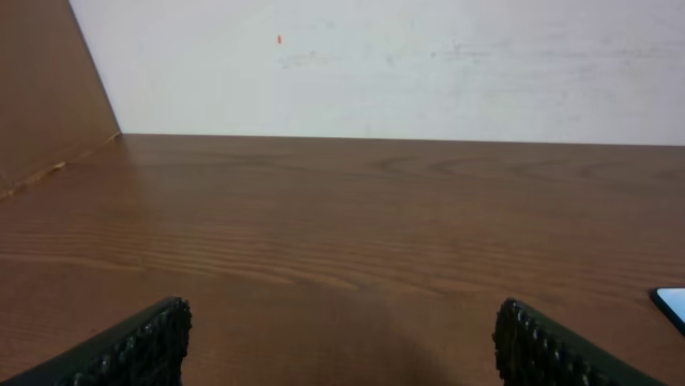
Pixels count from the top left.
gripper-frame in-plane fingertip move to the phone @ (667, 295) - Right: 27 centimeters / down: 13 centimeters
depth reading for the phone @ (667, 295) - 29 centimeters
